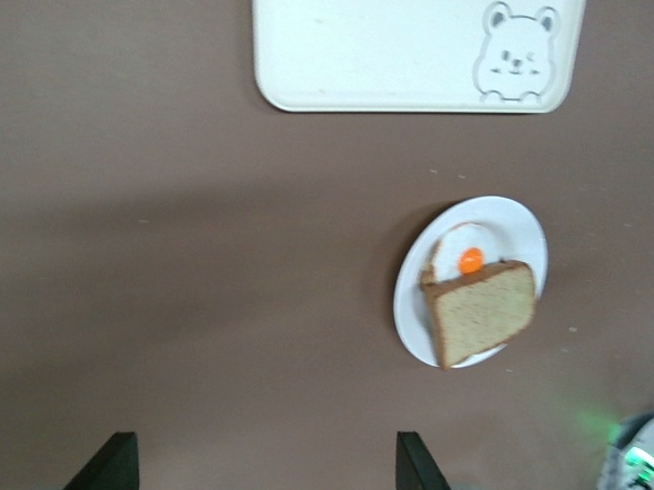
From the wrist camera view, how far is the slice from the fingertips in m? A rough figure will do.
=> The gap between the jaw tips and the slice is about 0.42m.
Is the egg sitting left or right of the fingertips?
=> Relative to the end effector, the egg falls on the right.
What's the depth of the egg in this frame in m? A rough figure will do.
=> The range from the camera to the egg is 0.51m.
